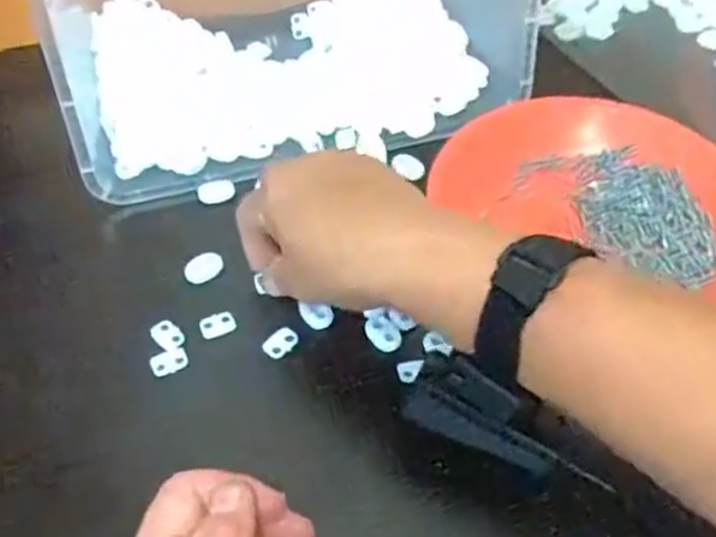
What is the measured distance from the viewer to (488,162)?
19.22 inches

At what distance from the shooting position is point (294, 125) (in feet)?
1.669

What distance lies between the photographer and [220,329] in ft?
1.386

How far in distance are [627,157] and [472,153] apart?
103 millimetres

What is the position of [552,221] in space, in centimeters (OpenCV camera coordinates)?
(11.7, -2.8, 46.6)

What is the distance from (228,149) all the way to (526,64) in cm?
20.6

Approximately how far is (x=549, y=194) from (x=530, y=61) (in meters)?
0.095

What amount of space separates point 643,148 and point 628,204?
5.0 cm

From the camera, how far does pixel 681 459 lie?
28.4 centimetres

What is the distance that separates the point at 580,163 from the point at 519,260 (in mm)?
204

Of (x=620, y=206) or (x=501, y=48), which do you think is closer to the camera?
(x=620, y=206)

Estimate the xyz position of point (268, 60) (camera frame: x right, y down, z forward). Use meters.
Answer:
(-0.066, -0.154, 0.563)

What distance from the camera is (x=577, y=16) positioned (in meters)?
0.603

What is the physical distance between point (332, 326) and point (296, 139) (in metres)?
0.143

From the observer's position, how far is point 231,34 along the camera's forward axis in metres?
0.584

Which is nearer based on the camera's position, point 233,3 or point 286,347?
point 286,347

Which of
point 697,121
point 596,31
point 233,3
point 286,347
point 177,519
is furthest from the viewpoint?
point 233,3

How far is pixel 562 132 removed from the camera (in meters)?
0.504

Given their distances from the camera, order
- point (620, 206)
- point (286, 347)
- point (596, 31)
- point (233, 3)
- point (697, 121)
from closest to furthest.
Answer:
point (286, 347) → point (620, 206) → point (697, 121) → point (596, 31) → point (233, 3)

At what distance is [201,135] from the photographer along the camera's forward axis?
50.3cm

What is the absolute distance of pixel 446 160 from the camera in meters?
0.480

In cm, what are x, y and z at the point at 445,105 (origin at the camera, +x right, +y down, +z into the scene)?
(6.0, -11.2, 52.5)

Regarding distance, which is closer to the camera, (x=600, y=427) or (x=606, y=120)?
(x=600, y=427)
